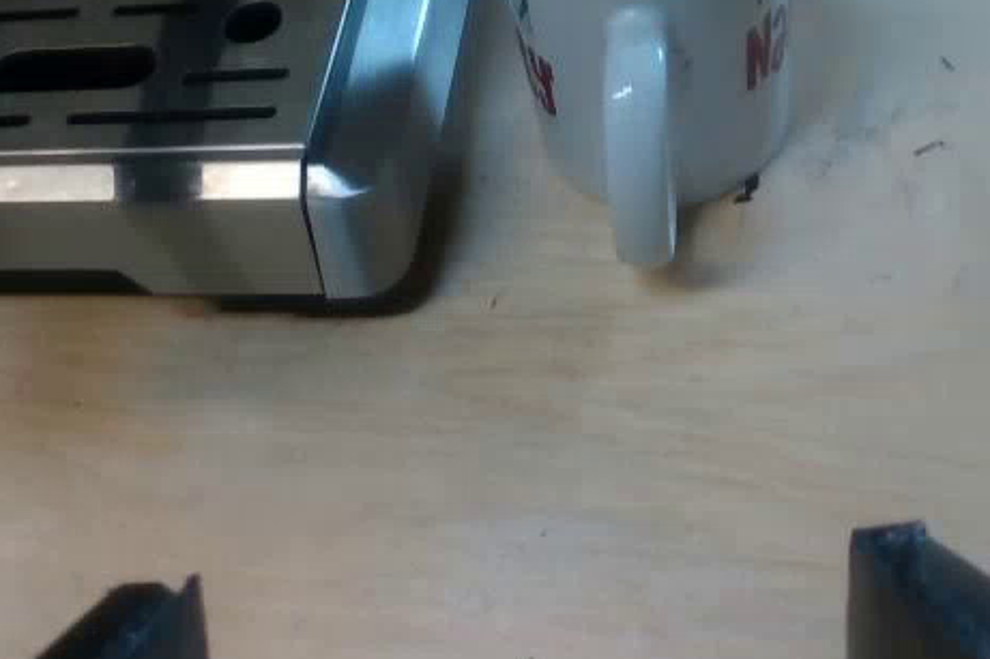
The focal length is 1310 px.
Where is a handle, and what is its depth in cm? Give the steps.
Position in the image: (638, 168)
Endpoints: (631, 9), (644, 264)
Apparent span = sqrt((644 - 631)**2 + (264 - 9)**2) = 255 px
True span ~ 6.8 cm
Distance from the camera = focal length * true span / apparent span = 1310 * 6.8 / 255 = 34.9 cm
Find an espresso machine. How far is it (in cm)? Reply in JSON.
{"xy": [138, 50], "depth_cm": 41.2}
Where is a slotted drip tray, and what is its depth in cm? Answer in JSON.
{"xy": [190, 41], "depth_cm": 40.8}
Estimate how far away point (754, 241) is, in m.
0.397
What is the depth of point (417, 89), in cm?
39.4
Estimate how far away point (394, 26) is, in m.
0.400
